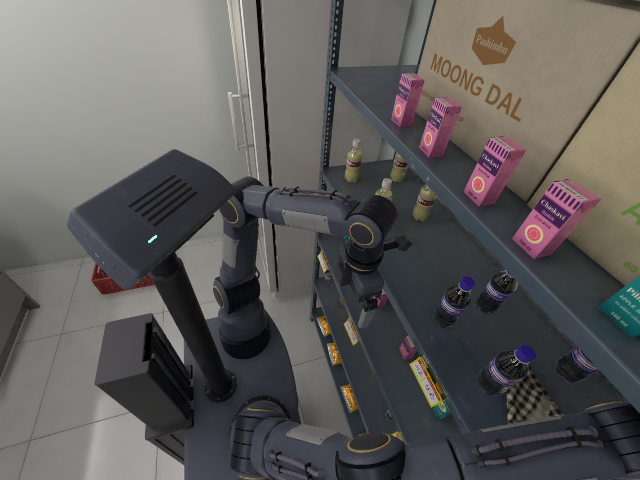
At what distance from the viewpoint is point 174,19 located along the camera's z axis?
1552mm

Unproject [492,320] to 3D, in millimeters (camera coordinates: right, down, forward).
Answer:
(456, 213, 804)

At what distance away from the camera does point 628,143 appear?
38.1 centimetres

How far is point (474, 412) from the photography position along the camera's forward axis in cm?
64.3

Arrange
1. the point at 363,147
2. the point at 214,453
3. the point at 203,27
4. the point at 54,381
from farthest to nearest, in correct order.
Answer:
the point at 54,381
the point at 203,27
the point at 363,147
the point at 214,453

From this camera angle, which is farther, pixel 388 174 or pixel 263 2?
pixel 388 174

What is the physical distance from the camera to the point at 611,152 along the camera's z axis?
39.9 centimetres

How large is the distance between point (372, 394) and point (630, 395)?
118.2cm

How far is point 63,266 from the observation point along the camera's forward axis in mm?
2306

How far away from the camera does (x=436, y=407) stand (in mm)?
965

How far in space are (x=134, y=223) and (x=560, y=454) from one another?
0.553 meters

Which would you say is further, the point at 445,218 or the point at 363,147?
the point at 363,147

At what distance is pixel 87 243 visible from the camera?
33.1cm

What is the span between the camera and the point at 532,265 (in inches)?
16.89

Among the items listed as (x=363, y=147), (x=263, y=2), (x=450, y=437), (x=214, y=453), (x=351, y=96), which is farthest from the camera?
(x=363, y=147)

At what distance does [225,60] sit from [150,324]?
1621 mm

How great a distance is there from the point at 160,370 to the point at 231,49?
5.682ft

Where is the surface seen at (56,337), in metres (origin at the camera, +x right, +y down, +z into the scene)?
(-1.664, 0.616, 1.921)

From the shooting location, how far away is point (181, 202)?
1.226 feet

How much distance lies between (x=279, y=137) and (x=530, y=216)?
3.618 ft

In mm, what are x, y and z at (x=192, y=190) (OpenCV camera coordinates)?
(-163, -63, 389)

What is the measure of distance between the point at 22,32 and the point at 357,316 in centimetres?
201.1

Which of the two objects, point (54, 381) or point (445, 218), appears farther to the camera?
point (54, 381)
